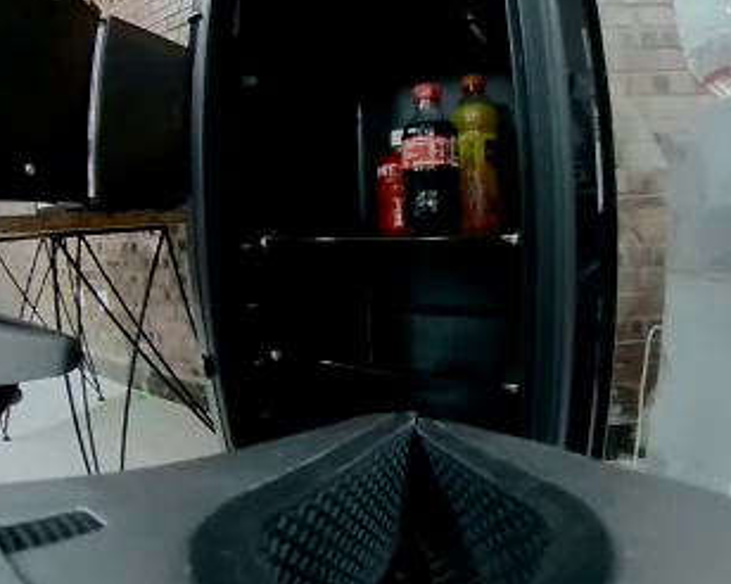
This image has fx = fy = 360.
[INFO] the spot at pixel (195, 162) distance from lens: 35.9 cm
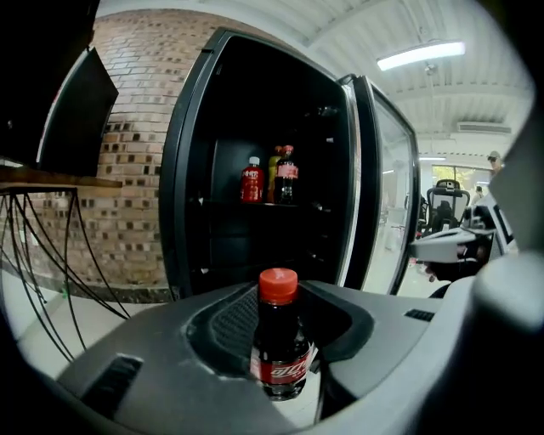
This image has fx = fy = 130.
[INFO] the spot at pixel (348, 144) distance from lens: 26.0 cm
